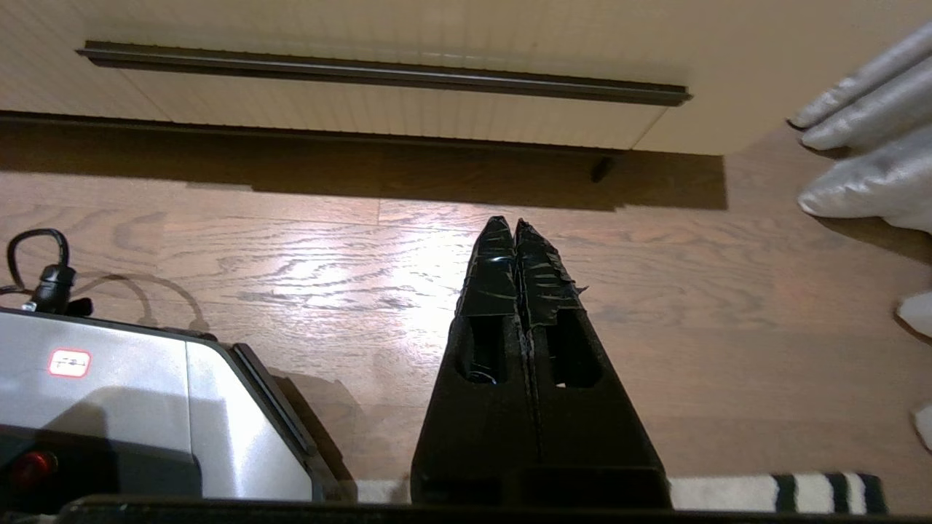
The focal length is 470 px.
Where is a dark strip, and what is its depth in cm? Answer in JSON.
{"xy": [111, 55], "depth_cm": 44.0}
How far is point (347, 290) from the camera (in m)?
0.680
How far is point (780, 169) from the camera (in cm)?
75.9
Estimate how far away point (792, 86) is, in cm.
46.9
